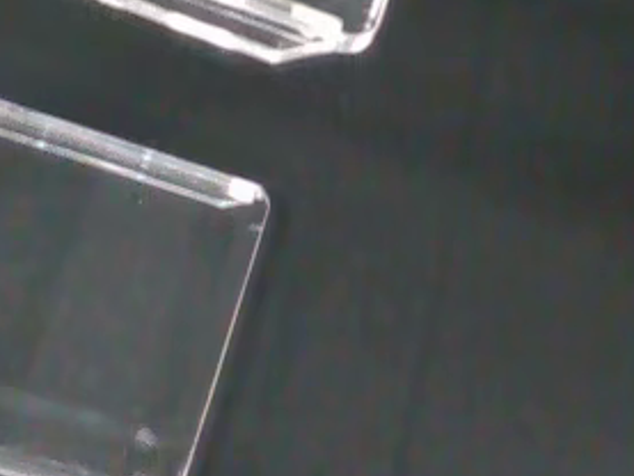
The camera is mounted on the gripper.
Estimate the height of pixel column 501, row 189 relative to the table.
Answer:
0.0 cm
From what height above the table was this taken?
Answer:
34.5 cm
